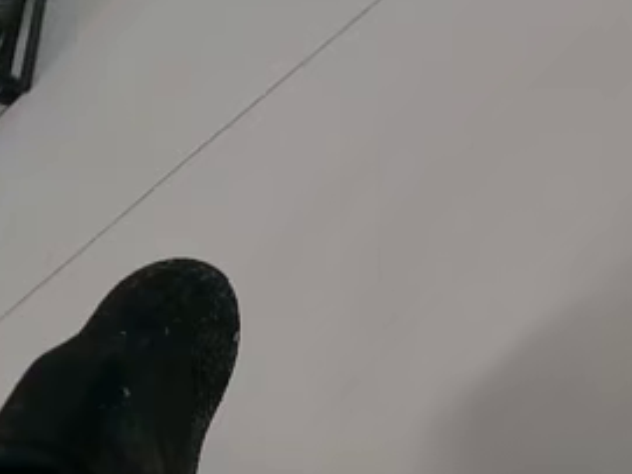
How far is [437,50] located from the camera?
217mm

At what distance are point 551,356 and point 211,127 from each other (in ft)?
0.54

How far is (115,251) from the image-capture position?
27.7 cm

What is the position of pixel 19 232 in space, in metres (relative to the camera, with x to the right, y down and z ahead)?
(-0.103, -0.002, 0.340)

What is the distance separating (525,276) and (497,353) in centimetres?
1.5

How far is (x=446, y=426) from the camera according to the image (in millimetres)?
145

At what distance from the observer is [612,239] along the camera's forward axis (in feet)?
0.48

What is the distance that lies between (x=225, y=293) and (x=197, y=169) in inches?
6.68

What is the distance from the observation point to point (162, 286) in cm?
9.7

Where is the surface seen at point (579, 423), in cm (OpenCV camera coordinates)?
(3.8, 2.7, 12.8)

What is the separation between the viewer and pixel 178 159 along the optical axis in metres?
0.28

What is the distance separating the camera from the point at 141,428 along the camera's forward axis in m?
0.08

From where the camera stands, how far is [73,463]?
0.226ft

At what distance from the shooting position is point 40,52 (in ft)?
1.51

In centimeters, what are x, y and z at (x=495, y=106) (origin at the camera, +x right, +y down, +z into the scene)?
(3.8, -2.7, 18.8)

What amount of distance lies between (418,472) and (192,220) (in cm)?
12.9

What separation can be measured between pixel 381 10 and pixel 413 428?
135mm
